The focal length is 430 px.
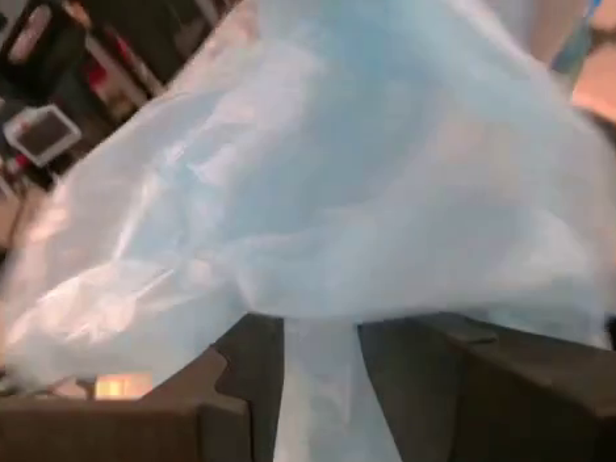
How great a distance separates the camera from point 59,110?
2.091 meters

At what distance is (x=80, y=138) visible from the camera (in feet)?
7.305

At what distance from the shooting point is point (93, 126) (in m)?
2.284

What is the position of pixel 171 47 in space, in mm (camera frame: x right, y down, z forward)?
(-148, -198, 451)

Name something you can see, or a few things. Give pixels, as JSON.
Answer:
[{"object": "pale sky-blue plastic bag", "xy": [317, 180]}]

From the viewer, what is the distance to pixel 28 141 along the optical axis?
2.098 meters

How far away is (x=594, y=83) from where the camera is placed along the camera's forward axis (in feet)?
1.807

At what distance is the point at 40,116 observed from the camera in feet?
6.692

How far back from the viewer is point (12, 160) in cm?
219.0

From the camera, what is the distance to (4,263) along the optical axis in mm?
539

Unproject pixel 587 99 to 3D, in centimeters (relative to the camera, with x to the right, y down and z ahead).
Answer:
(33.1, -15.7, 52.6)
